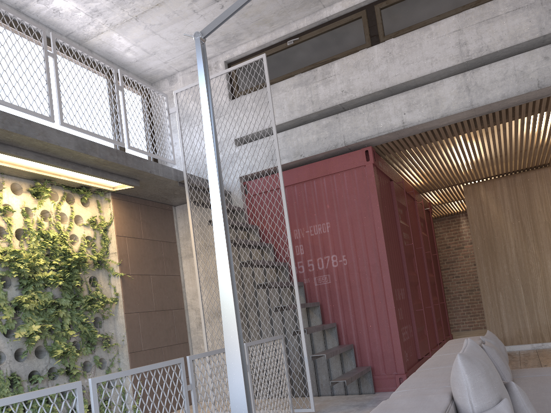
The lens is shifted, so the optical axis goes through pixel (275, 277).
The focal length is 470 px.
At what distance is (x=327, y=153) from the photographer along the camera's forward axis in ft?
20.5

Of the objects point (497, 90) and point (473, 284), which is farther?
point (473, 284)

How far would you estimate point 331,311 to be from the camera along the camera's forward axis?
6242 mm

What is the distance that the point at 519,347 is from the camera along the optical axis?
28.0 ft

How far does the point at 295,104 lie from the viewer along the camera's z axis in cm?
637

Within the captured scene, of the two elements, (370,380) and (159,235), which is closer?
(370,380)

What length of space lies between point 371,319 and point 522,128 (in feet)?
10.7

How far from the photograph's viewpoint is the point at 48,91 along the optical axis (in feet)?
14.6

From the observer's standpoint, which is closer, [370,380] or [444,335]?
[370,380]

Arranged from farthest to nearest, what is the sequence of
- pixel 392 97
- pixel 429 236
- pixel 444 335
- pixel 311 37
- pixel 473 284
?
pixel 473 284
pixel 429 236
pixel 444 335
pixel 311 37
pixel 392 97

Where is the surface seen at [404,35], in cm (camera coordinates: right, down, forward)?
(156, -294, 572)

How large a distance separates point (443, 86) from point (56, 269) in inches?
194

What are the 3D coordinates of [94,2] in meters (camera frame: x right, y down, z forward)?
(-2.11, -3.21, 5.51)

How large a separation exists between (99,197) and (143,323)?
1.74 metres

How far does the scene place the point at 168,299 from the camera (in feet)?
22.2

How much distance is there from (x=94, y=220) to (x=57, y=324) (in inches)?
54.9

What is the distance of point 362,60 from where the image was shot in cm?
595

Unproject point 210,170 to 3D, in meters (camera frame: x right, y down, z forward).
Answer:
(-0.32, -0.54, 2.36)

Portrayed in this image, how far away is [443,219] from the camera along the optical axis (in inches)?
512

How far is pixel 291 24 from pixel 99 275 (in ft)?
13.8

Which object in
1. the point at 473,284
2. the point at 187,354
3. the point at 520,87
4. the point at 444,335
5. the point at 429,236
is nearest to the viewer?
the point at 520,87

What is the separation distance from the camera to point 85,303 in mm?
5609

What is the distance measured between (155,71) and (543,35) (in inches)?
204
